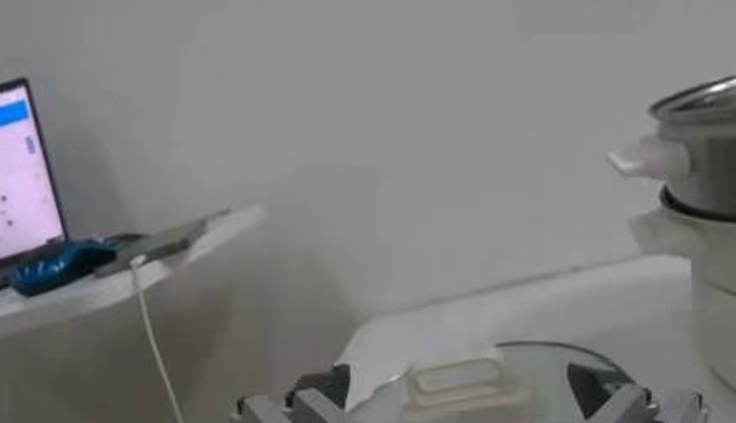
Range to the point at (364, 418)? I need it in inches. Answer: 21.0in
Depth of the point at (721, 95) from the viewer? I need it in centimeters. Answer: 46.0cm
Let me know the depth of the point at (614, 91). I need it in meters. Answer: 0.674m
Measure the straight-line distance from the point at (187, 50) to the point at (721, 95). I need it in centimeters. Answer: 68.4cm
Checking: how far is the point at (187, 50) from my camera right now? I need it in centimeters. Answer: 82.2cm
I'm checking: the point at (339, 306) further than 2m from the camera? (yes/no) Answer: No
